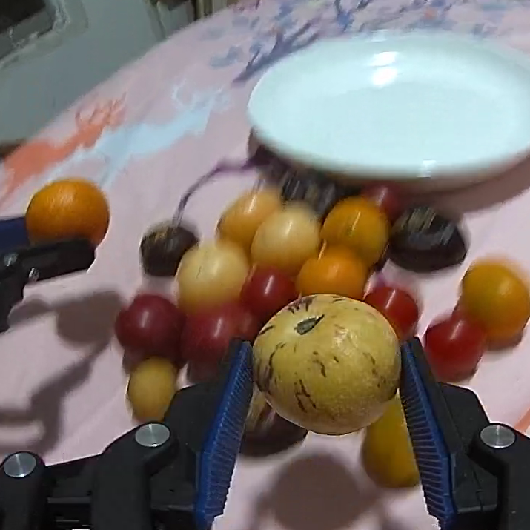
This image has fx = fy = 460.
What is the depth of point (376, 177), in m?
0.28
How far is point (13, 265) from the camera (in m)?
0.16
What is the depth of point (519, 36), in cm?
51.4
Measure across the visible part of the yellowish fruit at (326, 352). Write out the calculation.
Actual size: about 3.7 cm
Edges: (326, 295), (326, 434)
Size in the image = 434 - 295 = 139 px
